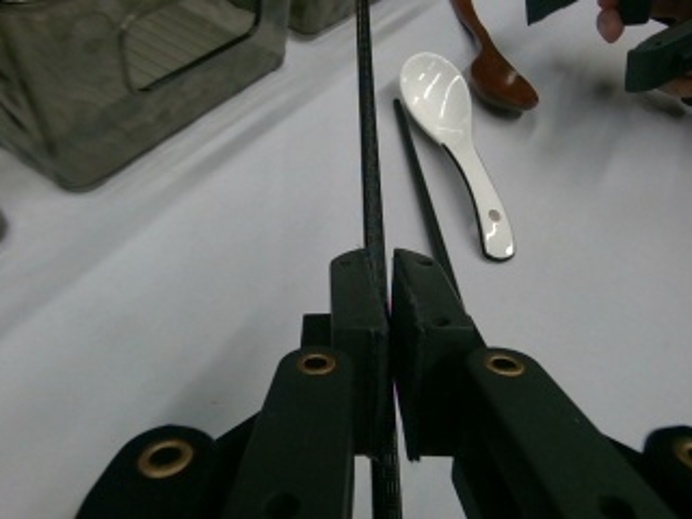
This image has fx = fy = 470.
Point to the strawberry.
I don't see any strawberry in this image.
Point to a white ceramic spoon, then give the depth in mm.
459,135, 252 mm
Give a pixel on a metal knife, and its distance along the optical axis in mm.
I don't see any metal knife in this image.
